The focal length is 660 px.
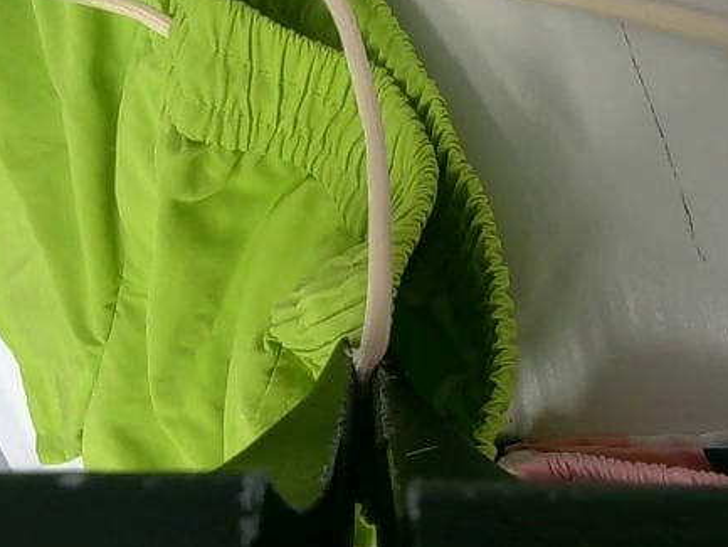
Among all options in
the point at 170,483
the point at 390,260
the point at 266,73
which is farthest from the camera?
the point at 266,73

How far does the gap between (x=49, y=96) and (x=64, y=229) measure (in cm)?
7.1

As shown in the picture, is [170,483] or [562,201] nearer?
[170,483]

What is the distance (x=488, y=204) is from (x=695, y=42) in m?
0.062

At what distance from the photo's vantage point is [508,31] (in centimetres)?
15.6

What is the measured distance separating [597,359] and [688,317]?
1.07 inches

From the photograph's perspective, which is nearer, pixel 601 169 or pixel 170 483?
pixel 170 483

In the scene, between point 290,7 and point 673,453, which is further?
point 290,7

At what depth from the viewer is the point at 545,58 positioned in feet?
0.498

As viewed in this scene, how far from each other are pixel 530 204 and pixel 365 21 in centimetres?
6.9

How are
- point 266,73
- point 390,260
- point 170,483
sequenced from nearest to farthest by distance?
point 170,483 < point 390,260 < point 266,73

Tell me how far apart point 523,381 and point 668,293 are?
0.170 ft

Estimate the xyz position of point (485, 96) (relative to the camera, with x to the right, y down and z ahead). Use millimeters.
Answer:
(31, -45, 166)

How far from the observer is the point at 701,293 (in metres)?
0.143

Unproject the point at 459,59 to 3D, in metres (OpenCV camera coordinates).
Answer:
(0.025, -0.055, 0.168)

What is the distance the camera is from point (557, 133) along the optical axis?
0.509ft

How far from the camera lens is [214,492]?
3.4 centimetres

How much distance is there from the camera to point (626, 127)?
144 millimetres

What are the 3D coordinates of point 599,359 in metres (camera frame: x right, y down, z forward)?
(0.062, 0.022, 0.166)

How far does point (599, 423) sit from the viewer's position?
0.172 m

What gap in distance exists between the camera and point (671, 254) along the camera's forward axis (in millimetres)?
145

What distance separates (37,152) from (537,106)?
29.7 centimetres

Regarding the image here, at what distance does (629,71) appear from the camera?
14.0 centimetres
